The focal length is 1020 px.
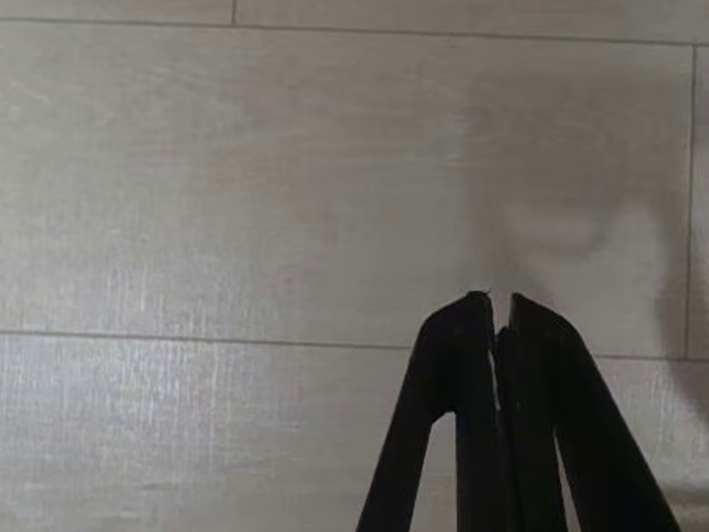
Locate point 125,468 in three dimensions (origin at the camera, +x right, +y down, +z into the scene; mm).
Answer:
(-140, 126, 629)

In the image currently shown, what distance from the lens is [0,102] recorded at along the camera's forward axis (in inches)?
26.46

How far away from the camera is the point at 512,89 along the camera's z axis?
653mm

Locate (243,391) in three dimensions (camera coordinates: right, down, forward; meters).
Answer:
(-0.068, 0.079, 0.633)

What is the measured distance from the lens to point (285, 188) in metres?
0.652

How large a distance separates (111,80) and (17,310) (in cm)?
15.7

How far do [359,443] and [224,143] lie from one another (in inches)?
8.15

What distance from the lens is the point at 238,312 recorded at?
642 millimetres

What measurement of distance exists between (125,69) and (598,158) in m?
0.304

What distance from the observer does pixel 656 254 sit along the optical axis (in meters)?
0.632

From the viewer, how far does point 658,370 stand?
0.620 meters

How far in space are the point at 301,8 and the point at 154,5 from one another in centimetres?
9.4

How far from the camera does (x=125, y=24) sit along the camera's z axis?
0.675m

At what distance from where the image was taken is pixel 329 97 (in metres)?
0.660

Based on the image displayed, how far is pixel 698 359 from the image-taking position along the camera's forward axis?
62.0cm

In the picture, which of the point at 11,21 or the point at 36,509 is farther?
the point at 11,21

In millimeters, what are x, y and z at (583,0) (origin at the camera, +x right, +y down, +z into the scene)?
(146, -167, 659)

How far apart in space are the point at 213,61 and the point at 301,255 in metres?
0.136

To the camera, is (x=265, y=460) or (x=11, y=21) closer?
(x=265, y=460)

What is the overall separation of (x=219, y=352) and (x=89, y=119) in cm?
17.0
